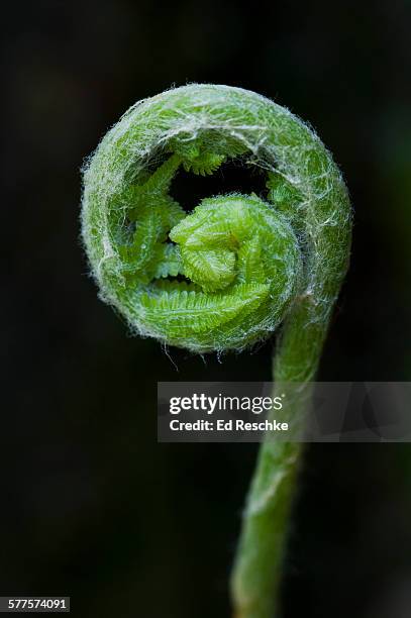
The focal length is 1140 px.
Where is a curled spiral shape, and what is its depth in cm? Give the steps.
Pixel: (223, 232)
Edge pixels: (94, 153), (336, 291)
Span in pixels = sqrt((336 - 94)^2 + (291 - 153)^2) = 279 px
Real span ≈ 3.5 cm
Distance from the camera = focal length * real span / span in pixels = 1140 * 3.5 / 279 = 14.3 cm
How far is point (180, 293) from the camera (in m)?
0.15
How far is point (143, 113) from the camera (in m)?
0.14
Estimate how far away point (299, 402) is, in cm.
16.3
